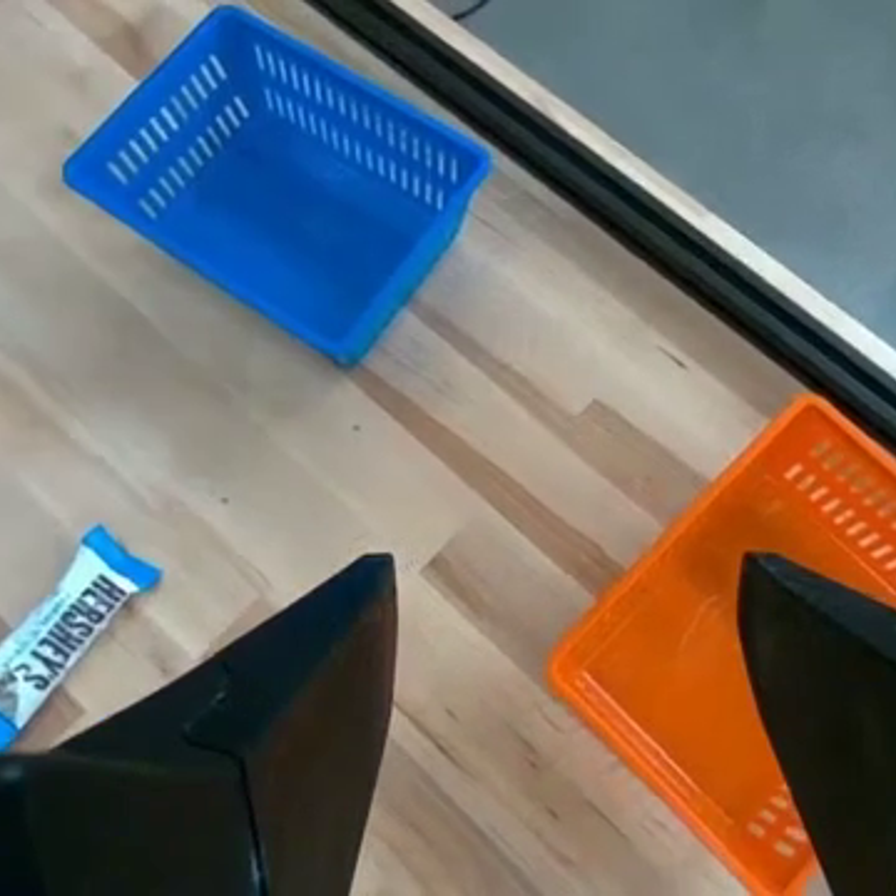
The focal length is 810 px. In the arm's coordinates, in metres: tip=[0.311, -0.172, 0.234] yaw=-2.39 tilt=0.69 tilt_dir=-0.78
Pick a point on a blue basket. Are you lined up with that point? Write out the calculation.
Blue basket: pixel (270, 165)
Spot straight below the gripper: (549, 671)
Error right in the image ≈ -0.136 m
Error up in the image ≈ 0.248 m
Image right, in the arm's axes = (cos(yaw), sin(yaw)) = (cos(-2.39), sin(-2.39)) = (-0.731, -0.683)
Image up, in the arm's axes = (-sin(yaw), cos(yaw)) = (0.683, -0.731)
Move = error right * image right + error up * image up = -0.136 * (-0.731, -0.683) + 0.248 * (0.683, -0.731) = (0.269, -0.088) m
New position = tip + move = (0.311, -0.172) + (0.269, -0.088) = (0.580, -0.260) m
Length of the move = sqrt(0.269^2 + (-0.088)^2) = 0.283 m
Lined up (within 0.02 m)? 0.283 >= 0.02, so no
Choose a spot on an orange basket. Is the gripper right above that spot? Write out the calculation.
Orange basket: pixel (817, 499)
Spot straight below the gripper: (549, 671)
Error right in the image ≈ 0.119 m
Error up in the image ≈ 0.076 m
Image right, in the arm's axes = (cos(yaw), sin(yaw)) = (cos(-2.39), sin(-2.39)) = (-0.731, -0.683)
Image up, in the arm's axes = (-sin(yaw), cos(yaw)) = (0.683, -0.731)
Move = error right * image right + error up * image up = 0.119 * (-0.731, -0.683) + 0.076 * (0.683, -0.731) = (-0.035, -0.137) m
New position = tip + move = (0.311, -0.172) + (-0.035, -0.137) = (0.276, -0.309) m
Length of the move = sqrt((-0.035)^2 + (-0.137)^2) = 0.141 m
Lined up (within 0.02 m)? 0.141 >= 0.02, so no
